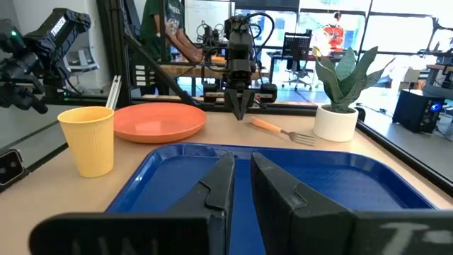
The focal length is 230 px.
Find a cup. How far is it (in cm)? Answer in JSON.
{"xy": [96, 141], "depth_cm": 36.5}
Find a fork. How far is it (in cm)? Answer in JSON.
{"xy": [299, 138], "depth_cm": 58.0}
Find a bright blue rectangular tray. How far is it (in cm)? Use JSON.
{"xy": [357, 181], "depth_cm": 41.3}
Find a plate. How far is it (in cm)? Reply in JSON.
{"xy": [154, 122], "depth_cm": 63.8}
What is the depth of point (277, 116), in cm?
73.0
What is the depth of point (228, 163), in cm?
9.3
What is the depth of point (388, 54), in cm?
435.8
